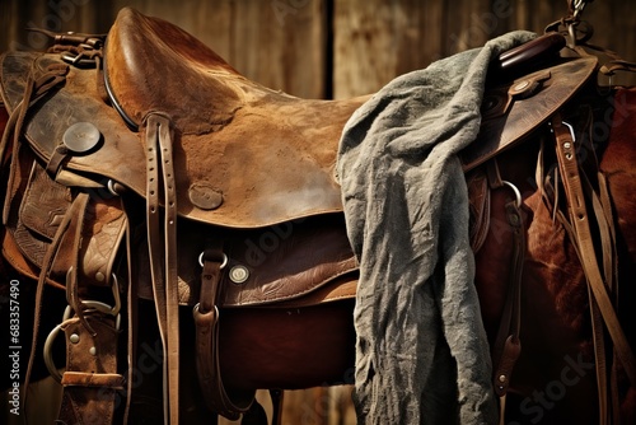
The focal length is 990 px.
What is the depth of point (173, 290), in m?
0.983
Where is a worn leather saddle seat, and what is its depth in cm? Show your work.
Pixel: (227, 129)
Opposite edges: (107, 40), (338, 210)
Size in the image = sqrt((338 - 107)**2 + (210 - 40)**2) = 287 px
Actual size ~ 30.9 cm
Depth = focal length * actual size / size in the image = 990 * 30.9 / 287 = 106.6 cm
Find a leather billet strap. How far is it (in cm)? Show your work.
Pixel: (211, 342)
Opposite edges: (204, 252), (223, 415)
Size in the image = sqrt((223 - 204)**2 + (415 - 252)**2) = 164 px
Actual size ~ 16.5 cm
Depth = focal length * actual size / size in the image = 990 * 16.5 / 164 = 99.6 cm
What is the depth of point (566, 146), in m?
0.979
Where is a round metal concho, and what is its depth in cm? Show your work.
Pixel: (82, 138)
Opposite edges: (62, 141), (99, 132)
Size in the image = sqrt((99 - 62)**2 + (141 - 132)**2) = 38 px
Actual size ~ 4.0 cm
Depth = focal length * actual size / size in the image = 990 * 4.0 / 38 = 104.2 cm
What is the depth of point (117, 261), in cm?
100.7
